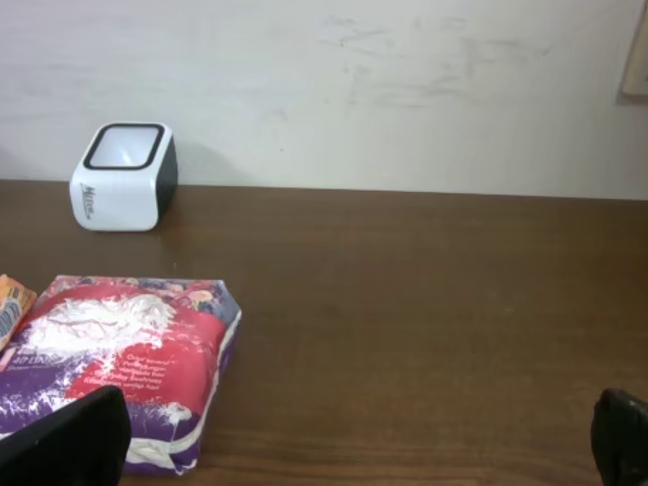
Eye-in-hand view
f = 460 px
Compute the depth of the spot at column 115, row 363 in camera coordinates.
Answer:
I'd estimate 10.1 inches.
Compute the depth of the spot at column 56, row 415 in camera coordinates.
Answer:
I'd estimate 3.2 inches.
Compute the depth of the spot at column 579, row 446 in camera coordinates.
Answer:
I'd estimate 10.8 inches.
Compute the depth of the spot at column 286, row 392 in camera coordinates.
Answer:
I'd estimate 12.5 inches.
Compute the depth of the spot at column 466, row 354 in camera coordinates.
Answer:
I'd estimate 13.7 inches.
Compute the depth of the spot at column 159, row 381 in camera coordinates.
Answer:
I'd estimate 9.9 inches.
